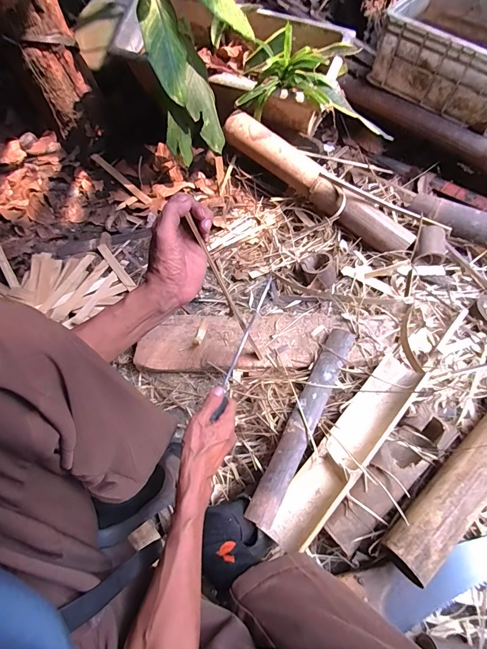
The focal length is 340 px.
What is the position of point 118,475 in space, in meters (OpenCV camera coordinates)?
(-0.145, 0.175, 0.380)

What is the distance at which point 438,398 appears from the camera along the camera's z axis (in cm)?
67.5

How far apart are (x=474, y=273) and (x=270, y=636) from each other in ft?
2.71

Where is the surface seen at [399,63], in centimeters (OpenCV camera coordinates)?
(39.1, -65.1, 88.4)

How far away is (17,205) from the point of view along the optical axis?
1062mm

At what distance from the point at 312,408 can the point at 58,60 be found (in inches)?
47.67

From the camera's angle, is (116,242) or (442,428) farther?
(116,242)

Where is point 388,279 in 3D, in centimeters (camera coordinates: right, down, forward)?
(35.4, -10.7, 83.7)

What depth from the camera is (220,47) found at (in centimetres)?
97.9

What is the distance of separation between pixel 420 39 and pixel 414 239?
463mm

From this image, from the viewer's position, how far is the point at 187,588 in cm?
34.6

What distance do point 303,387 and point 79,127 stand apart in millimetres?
1136

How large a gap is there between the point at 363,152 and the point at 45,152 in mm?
1058

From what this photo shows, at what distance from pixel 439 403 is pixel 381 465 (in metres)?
0.20

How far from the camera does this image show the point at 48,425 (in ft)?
0.72

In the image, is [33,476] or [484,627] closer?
[33,476]

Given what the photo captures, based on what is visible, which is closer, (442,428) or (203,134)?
(442,428)

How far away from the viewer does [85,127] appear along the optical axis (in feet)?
3.78

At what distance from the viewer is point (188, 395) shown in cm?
72.2

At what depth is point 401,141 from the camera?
3.180ft

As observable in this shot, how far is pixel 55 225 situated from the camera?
103.1 cm

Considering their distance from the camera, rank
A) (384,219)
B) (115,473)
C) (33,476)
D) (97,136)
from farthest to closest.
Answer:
(97,136) → (384,219) → (115,473) → (33,476)

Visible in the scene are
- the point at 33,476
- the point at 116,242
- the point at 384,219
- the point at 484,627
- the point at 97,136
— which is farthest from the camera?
the point at 97,136
